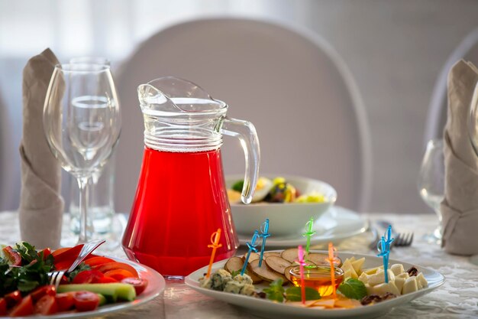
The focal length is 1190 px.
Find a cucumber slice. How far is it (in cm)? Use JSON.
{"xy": [104, 291], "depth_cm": 118.5}
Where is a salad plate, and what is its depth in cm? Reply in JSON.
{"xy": [323, 229], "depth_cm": 157.2}
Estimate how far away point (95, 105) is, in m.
1.45
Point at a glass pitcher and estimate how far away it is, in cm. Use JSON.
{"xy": [185, 179], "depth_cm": 134.1}
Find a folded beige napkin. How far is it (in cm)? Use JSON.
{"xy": [38, 161], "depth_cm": 147.2}
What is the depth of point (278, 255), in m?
1.34
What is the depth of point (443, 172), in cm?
154.6
